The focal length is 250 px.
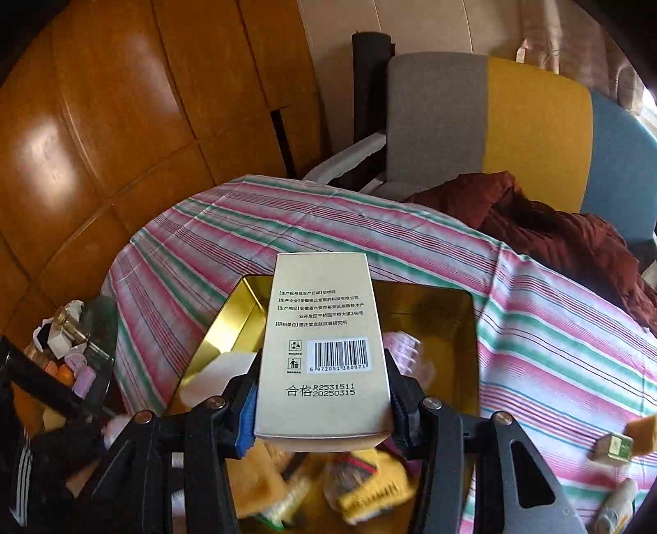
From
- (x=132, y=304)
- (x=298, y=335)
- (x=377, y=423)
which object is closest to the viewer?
(x=377, y=423)

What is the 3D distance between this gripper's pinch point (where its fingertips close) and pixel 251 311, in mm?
230

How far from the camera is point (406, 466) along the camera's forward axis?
0.155 meters

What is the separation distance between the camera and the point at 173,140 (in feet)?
2.166

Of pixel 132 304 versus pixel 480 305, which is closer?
pixel 480 305

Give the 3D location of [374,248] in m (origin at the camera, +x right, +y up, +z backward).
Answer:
(0.079, 0.058, -0.375)

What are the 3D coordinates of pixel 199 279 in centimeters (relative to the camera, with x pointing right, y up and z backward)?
(-22.4, 1.3, -42.1)

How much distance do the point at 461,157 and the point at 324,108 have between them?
84.9 cm

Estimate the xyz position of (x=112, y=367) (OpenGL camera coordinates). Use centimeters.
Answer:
(-37.6, -14.4, -31.7)

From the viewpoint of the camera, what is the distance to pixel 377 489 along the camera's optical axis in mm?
134

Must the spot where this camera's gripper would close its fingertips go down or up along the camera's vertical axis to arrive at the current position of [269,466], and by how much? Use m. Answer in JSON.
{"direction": "down", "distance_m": 0.094}

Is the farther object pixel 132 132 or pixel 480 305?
pixel 132 132

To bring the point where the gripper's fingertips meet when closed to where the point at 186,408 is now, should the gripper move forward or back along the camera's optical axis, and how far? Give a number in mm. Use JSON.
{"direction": "forward", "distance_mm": 67}

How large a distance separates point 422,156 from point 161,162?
0.925 meters

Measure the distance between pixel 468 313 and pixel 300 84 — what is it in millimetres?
1293

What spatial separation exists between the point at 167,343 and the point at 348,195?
1.428ft

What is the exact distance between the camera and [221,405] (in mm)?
74

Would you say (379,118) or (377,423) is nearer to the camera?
(377,423)

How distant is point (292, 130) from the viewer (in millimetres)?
1050

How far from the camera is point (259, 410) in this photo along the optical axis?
0.082 meters

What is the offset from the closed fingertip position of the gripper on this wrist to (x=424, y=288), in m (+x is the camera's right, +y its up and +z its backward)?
(0.103, 0.035, -0.114)

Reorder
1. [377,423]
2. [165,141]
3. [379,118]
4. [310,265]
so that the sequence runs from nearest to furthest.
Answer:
[377,423]
[310,265]
[165,141]
[379,118]

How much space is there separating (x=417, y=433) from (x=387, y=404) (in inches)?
0.69

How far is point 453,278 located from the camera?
1.000ft

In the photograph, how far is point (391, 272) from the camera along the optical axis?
33.6cm

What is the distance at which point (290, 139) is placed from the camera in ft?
3.480

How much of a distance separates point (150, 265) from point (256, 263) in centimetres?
31.7
